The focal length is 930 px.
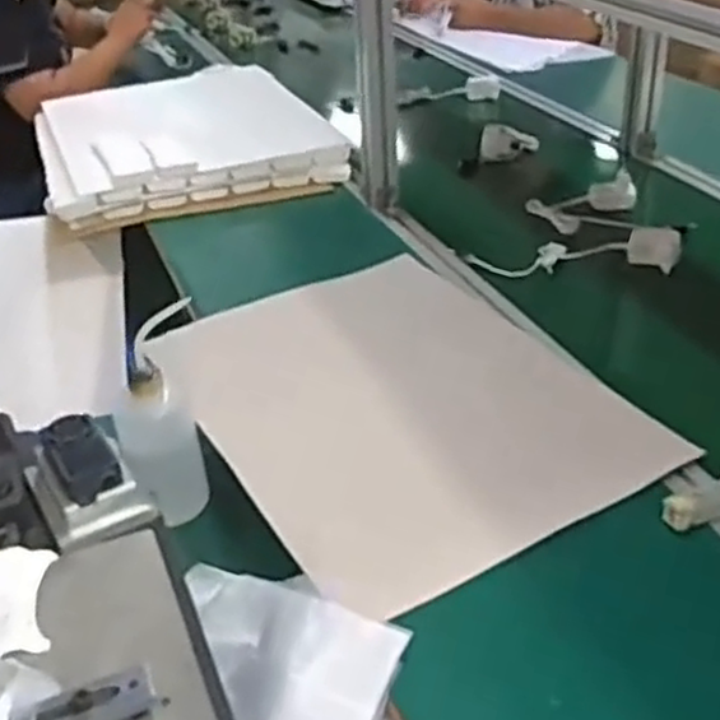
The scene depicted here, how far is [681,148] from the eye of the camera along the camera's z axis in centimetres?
226.7

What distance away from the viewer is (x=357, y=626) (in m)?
0.69

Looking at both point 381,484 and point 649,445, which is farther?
point 381,484

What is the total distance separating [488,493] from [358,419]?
16.1 cm

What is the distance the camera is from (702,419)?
1.42 m

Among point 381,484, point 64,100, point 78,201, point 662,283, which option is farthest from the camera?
point 64,100

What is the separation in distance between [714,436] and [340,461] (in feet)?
2.37

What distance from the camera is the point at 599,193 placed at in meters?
1.30

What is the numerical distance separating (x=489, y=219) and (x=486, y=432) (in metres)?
0.62

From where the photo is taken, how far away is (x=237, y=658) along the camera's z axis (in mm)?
740

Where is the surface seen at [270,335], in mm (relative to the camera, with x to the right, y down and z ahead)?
(-100, -28, 1032)

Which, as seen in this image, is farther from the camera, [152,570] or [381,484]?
[381,484]

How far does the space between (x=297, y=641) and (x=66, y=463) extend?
0.26 meters

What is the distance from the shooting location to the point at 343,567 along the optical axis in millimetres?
883

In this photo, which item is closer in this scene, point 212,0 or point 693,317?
point 693,317

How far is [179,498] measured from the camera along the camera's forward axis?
0.91 metres

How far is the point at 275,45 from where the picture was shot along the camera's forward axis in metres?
2.20

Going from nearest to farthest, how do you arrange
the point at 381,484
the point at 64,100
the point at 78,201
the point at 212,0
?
the point at 381,484 < the point at 78,201 < the point at 64,100 < the point at 212,0

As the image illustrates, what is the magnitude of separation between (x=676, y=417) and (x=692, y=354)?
4.01 inches

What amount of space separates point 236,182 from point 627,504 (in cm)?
80.7

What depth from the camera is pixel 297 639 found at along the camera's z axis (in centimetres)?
71.1

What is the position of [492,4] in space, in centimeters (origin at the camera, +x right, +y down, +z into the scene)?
(30.9, -83.0, 211.9)

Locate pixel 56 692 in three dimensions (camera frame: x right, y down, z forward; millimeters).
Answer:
(-202, 221, 628)
